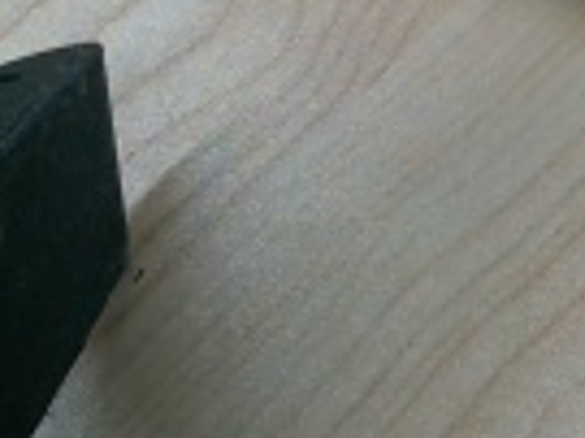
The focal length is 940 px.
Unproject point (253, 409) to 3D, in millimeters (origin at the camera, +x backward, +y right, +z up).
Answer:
(-98, -3, -19)

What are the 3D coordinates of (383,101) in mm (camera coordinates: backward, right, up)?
(-107, 11, 13)

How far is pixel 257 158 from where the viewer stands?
4.19 inches

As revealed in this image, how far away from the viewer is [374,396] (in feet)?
0.32

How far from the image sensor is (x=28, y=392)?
7.4cm

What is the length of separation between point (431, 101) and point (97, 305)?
0.04m

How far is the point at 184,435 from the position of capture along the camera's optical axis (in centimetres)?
9.8

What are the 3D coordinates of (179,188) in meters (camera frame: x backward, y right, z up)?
(-0.106, -0.012, 0.004)

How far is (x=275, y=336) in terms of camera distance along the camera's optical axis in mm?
100

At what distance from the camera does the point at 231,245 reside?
104 mm

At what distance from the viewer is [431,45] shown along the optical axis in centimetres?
10.8

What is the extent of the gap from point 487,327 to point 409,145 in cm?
2.2

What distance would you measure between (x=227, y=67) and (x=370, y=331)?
35mm

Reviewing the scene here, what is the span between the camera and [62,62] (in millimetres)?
82

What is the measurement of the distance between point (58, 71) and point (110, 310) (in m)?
0.03

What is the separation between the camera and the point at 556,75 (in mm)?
105
